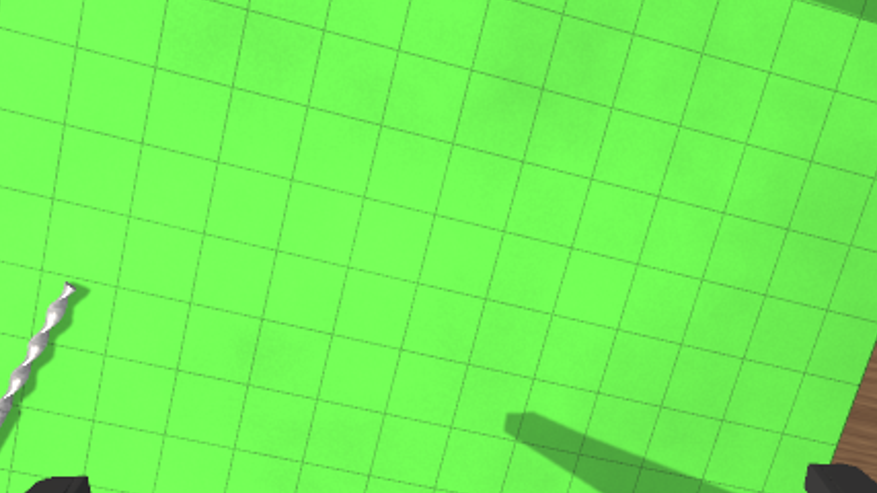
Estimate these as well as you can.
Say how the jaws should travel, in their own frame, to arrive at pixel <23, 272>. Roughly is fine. Left by 100 mm / up by 3 mm / forward by 78 mm
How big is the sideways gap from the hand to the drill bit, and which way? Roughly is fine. Left by 107 mm
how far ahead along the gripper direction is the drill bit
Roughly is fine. 69 mm
